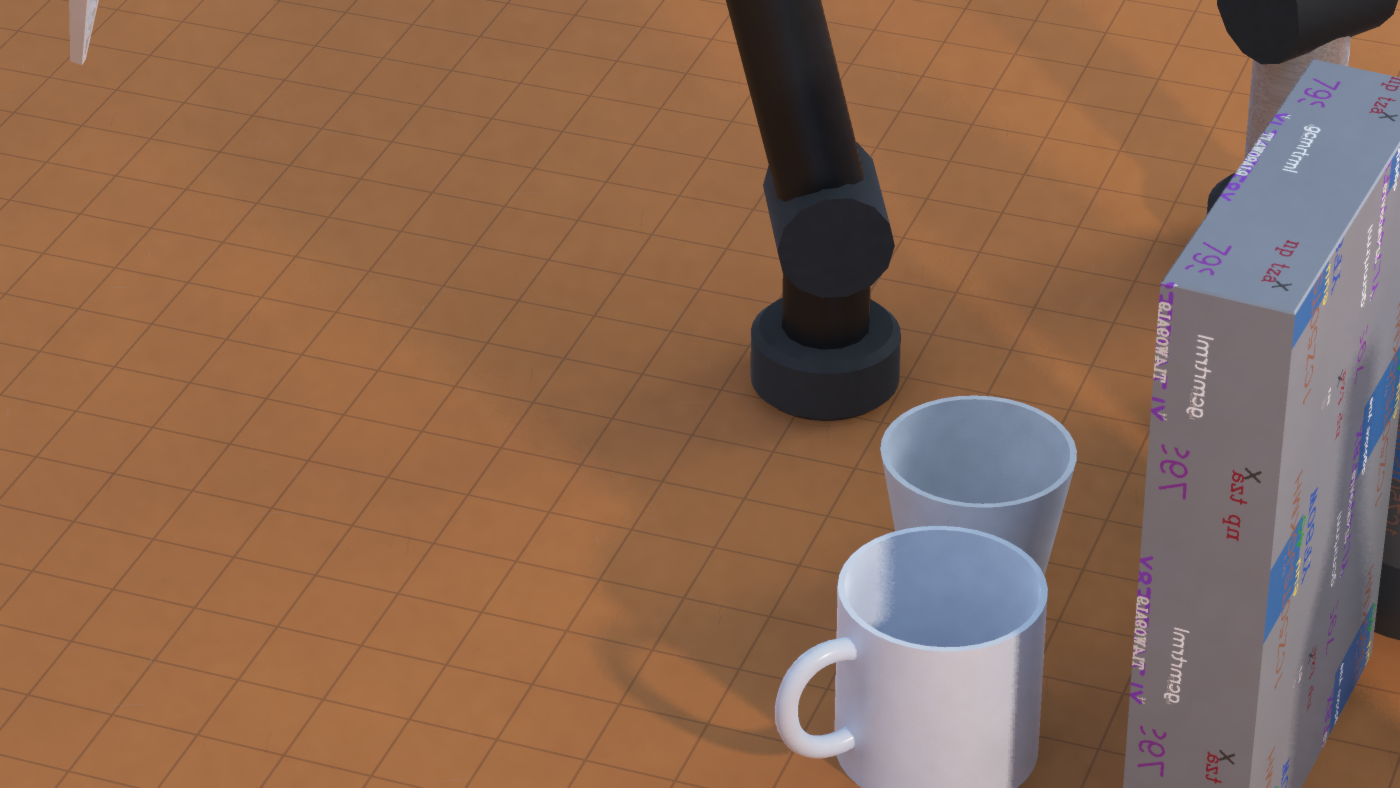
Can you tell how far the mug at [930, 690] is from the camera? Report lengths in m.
1.74
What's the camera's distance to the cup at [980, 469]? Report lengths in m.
1.91
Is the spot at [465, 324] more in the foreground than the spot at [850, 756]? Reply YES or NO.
NO
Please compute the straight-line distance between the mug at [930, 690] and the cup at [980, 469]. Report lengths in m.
0.20
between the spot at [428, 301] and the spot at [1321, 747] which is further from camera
spot at [428, 301]
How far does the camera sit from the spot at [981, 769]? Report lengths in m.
1.76
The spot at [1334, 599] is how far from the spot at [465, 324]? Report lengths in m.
0.54
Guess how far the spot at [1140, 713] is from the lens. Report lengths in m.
1.68
